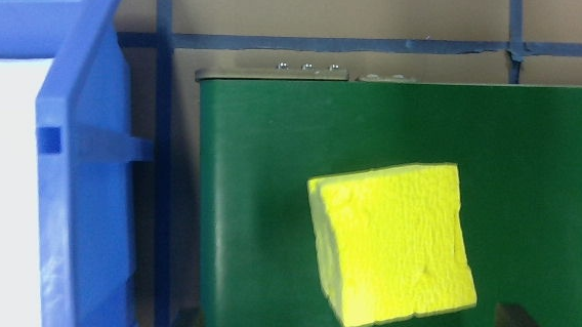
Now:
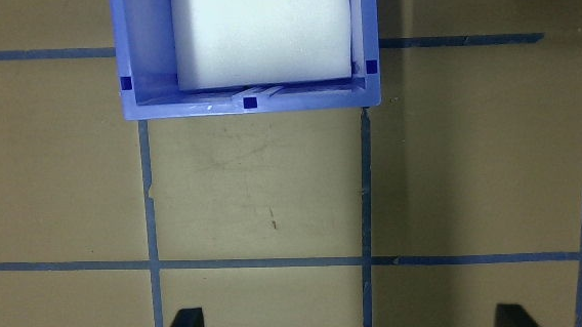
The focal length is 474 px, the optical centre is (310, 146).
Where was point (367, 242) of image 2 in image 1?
out of view
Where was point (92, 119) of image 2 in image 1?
out of view
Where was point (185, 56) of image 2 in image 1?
out of view
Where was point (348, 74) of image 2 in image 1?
out of view
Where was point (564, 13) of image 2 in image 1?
out of view
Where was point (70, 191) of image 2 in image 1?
out of view
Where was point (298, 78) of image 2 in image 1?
out of view
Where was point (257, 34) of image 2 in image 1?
out of view
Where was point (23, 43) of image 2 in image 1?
out of view
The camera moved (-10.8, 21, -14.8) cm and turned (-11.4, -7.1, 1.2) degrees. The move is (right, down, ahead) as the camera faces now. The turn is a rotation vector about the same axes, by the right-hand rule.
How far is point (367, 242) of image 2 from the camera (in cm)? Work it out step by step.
Same point in image 1: out of view, so can't triangulate
Depth by eye ~ 52.6 cm
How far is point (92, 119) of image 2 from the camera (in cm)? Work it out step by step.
Same point in image 1: out of view, so can't triangulate
Depth by eye ~ 51.3 cm
